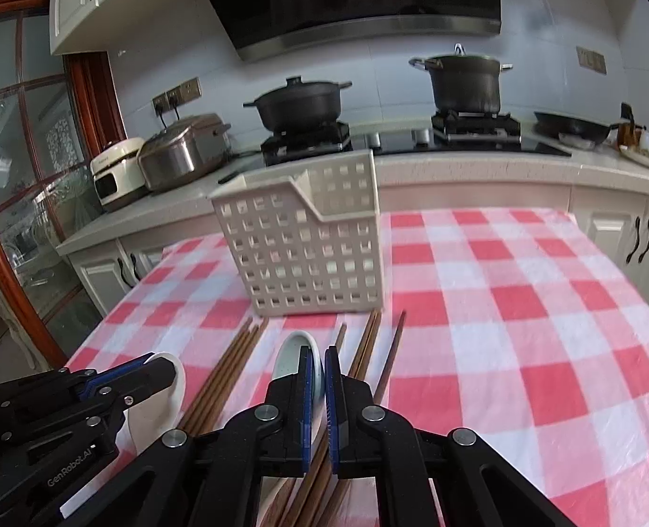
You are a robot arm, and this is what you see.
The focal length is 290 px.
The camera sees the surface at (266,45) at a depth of 0.778 m.
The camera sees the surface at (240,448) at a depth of 0.060 m.
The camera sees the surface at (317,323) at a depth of 0.296 m.
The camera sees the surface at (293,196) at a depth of 0.239 m.
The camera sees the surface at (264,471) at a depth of 0.061 m.
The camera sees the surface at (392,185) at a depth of 0.493 m.
